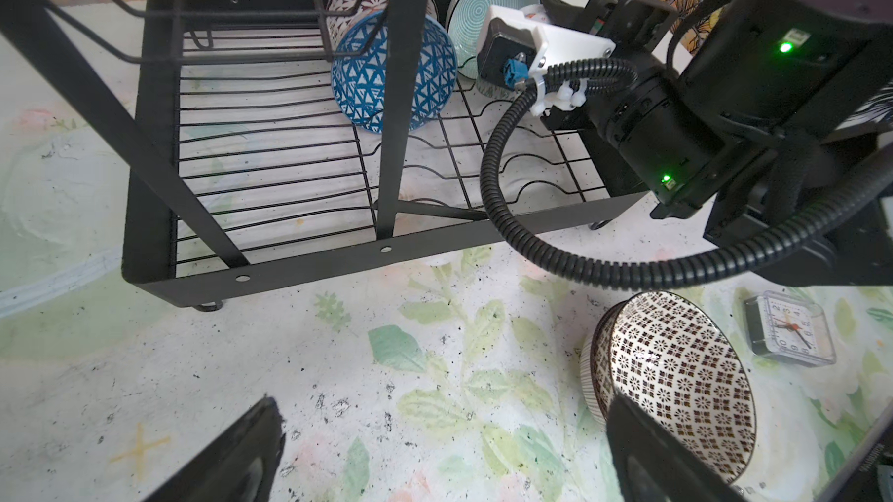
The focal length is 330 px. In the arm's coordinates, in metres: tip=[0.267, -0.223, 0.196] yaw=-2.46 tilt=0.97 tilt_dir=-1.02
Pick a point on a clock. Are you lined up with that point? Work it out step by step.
Clock: at (788, 330)
Spot straight below the gripper: (397, 421)
Error right in the image ≈ 0.384 m
Error up in the image ≈ 0.071 m
Image right, in the arm's axes = (cos(yaw), sin(yaw)) = (cos(-2.46), sin(-2.46)) = (-0.777, -0.630)
Image up, in the arm's axes = (-sin(yaw), cos(yaw)) = (0.630, -0.777)
Move = error right · image right + error up · image up = 0.384 · (-0.777, -0.630) + 0.071 · (0.630, -0.777) = (-0.254, -0.297) m
New position = tip + move = (0.267, -0.223) + (-0.254, -0.297) = (0.013, -0.520) m
Distance to move = √((-0.254)² + (-0.297)²) = 0.391 m
Lined up (within 0.02 m)? 0.391 ≥ 0.02, so no
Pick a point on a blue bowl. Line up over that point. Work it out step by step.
Blue bowl: at (357, 77)
Spot straight below the gripper: (397, 421)
Error right in the image ≈ -0.057 m
Error up in the image ≈ 0.260 m
Image right, in the arm's axes = (cos(yaw), sin(yaw)) = (cos(-2.46), sin(-2.46)) = (-0.777, -0.630)
Image up, in the arm's axes = (-sin(yaw), cos(yaw)) = (0.630, -0.777)
Move = error right · image right + error up · image up = -0.057 · (-0.777, -0.630) + 0.260 · (0.630, -0.777) = (0.208, -0.166) m
New position = tip + move = (0.267, -0.223) + (0.208, -0.166) = (0.475, -0.389) m
Distance to move = √(0.208² + (-0.166)²) = 0.266 m
Lined up to begin with (within 0.02 m)? 0.266 ≥ 0.02, so no
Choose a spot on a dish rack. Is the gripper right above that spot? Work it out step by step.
Dish rack: at (275, 197)
Spot straight below the gripper: (397, 421)
Error right in the image ≈ -0.121 m
Error up in the image ≈ 0.170 m
Image right, in the arm's axes = (cos(yaw), sin(yaw)) = (cos(-2.46), sin(-2.46)) = (-0.777, -0.630)
Image up, in the arm's axes = (-sin(yaw), cos(yaw)) = (0.630, -0.777)
Move = error right · image right + error up · image up = -0.121 · (-0.777, -0.630) + 0.170 · (0.630, -0.777) = (0.201, -0.056) m
New position = tip + move = (0.267, -0.223) + (0.201, -0.056) = (0.468, -0.279) m
Distance to move = √(0.201² + (-0.056)²) = 0.209 m
Lined up (within 0.02 m)? 0.209 ≥ 0.02, so no
